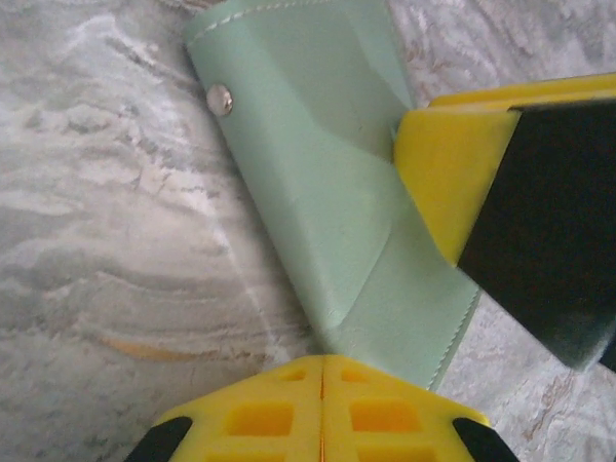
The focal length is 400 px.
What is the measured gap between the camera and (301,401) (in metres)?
0.068

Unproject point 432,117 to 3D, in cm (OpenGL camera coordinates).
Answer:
(3.2, 2.9, -10.2)

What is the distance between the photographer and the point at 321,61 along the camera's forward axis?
4.03 inches

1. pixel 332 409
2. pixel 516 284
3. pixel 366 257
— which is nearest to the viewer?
pixel 332 409

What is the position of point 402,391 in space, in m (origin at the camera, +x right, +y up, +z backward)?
(0.017, -0.028, -0.071)

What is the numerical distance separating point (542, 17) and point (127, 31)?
0.290 m

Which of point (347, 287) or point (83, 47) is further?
point (347, 287)

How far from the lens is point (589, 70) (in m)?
0.340

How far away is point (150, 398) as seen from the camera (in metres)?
0.079

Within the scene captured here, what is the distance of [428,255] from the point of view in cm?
12.4

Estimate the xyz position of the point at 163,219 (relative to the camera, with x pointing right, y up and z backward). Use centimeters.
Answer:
(-3.0, 0.2, -8.4)

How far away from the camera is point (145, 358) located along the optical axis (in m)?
0.079

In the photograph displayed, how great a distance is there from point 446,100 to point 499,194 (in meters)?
0.059

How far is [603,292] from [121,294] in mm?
90

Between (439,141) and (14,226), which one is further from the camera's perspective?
(439,141)

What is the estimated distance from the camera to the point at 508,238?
8.6 cm

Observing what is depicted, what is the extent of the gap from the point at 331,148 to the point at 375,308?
0.144ft

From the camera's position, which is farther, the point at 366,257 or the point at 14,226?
the point at 366,257

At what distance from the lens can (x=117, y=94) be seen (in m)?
0.080

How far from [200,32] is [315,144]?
0.035 meters

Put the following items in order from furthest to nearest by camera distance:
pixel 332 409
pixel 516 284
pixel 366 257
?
pixel 366 257
pixel 516 284
pixel 332 409

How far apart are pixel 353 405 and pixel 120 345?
0.044 m

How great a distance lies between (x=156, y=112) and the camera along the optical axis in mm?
85
